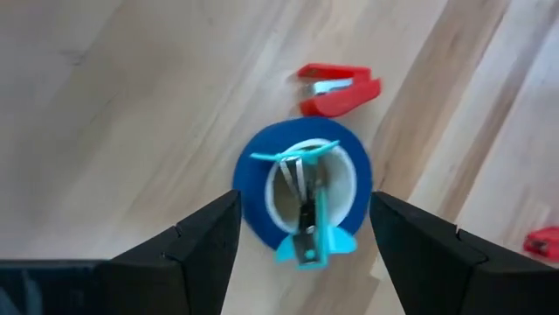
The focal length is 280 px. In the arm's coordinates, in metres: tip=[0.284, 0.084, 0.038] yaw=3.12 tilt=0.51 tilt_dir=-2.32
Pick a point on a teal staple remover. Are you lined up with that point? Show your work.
Teal staple remover: at (306, 214)
Where the gripper would land: (287, 203)
Offset right in the picture ≈ 0.005 m
Offset up in the picture ≈ -0.004 m
Picture right, in the arm's axes = (cos(yaw), sin(yaw)) = (cos(3.12), sin(3.12)) = (-1.000, 0.022)
Picture up, in the arm's axes = (-sin(yaw), cos(yaw)) = (-0.022, -1.000)
Move = offset right × picture right + offset up × picture up = 0.005 × (-1.000, 0.022) + (-0.004) × (-0.022, -1.000) = (-0.005, 0.004) m
Target = tip + move = (0.284, 0.084) + (-0.005, 0.004) = (0.279, 0.088) m
Length of the move = √((-0.005)² + 0.004²) = 0.006 m
Lined up (within 0.02 m)? 0.006 < 0.02, so yes
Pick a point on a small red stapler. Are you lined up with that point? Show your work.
Small red stapler: at (336, 87)
Where the gripper would land: (287, 203)
Offset right in the picture ≈ 0.030 m
Offset up in the picture ≈ 0.058 m
Picture right, in the arm's axes = (cos(yaw), sin(yaw)) = (cos(3.12), sin(3.12)) = (-1.000, 0.022)
Picture up, in the arm's axes = (-sin(yaw), cos(yaw)) = (-0.022, -1.000)
Move = offset right × picture right + offset up × picture up = 0.030 × (-1.000, 0.022) + 0.058 × (-0.022, -1.000) = (-0.031, -0.057) m
Target = tip + move = (0.284, 0.084) + (-0.031, -0.057) = (0.253, 0.027) m
Length of the move = √((-0.031)² + (-0.057)²) = 0.065 m
Lined up (within 0.02 m)? 0.065 ≥ 0.02, so no
